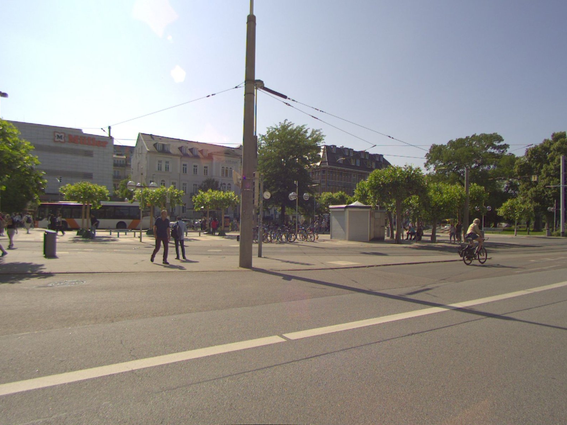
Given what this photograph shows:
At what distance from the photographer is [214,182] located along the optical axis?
246 feet

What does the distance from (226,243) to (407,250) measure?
10.9 meters

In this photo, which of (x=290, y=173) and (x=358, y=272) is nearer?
(x=358, y=272)

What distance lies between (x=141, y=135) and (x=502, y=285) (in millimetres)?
72206

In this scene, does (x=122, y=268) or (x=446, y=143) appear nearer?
(x=122, y=268)

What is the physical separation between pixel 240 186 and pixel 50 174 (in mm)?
56830

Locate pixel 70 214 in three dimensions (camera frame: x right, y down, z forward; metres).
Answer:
(-22.93, 0.22, 36.44)

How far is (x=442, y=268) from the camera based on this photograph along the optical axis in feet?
40.7

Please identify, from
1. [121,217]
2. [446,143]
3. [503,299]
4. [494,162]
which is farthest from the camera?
[446,143]

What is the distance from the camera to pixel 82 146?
2279 inches

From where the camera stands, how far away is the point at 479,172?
235 ft

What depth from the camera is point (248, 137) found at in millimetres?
11599

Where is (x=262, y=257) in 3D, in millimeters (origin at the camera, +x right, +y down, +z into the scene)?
(-871, 1789, 14315)

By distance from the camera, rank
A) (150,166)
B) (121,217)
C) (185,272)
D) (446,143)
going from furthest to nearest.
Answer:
1. (446,143)
2. (150,166)
3. (121,217)
4. (185,272)

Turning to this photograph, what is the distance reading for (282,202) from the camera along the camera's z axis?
48678mm

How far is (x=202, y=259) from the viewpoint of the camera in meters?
13.3

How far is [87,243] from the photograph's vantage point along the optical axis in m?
19.5

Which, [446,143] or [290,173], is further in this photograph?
[446,143]

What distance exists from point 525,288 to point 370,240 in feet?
60.1

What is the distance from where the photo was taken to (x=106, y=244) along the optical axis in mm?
19223

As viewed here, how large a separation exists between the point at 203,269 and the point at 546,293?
8.74 meters

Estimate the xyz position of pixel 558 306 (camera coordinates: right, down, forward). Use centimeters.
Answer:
(525, 173, 696)

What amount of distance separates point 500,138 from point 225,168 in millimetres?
60094
